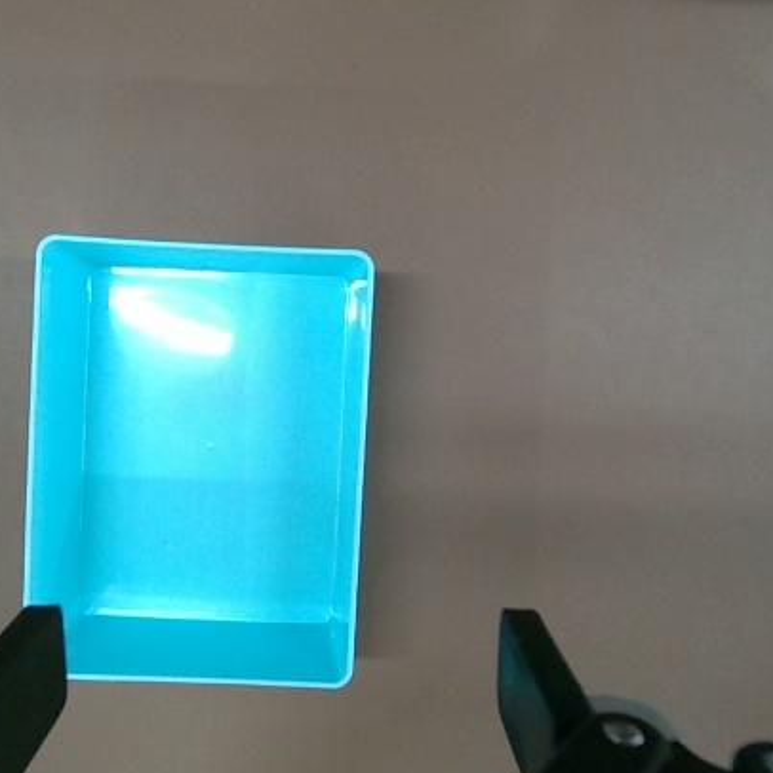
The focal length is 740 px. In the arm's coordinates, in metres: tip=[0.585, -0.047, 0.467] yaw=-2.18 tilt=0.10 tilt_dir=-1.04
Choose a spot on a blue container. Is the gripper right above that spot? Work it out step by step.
Blue container: pixel (353, 457)
Spot straight below the gripper: (294, 448)
Offset right in the picture ≈ 0.046 m
Offset up in the picture ≈ -0.003 m
Picture right, in the arm's axes = (cos(yaw), sin(yaw)) = (cos(-2.18), sin(-2.18)) = (-0.572, -0.820)
Picture up, in the arm's axes = (-sin(yaw), cos(yaw)) = (0.820, -0.572)
Move = offset right × picture right + offset up × picture up = 0.046 × (-0.572, -0.820) + (-0.003) × (0.820, -0.572) = (-0.029, -0.036) m
New position = tip + move = (0.585, -0.047) + (-0.029, -0.036) = (0.556, -0.083) m
Length of the move = √((-0.029)² + (-0.036)²) = 0.046 m
Lined up (within 0.02 m)? 0.046 ≥ 0.02, so no
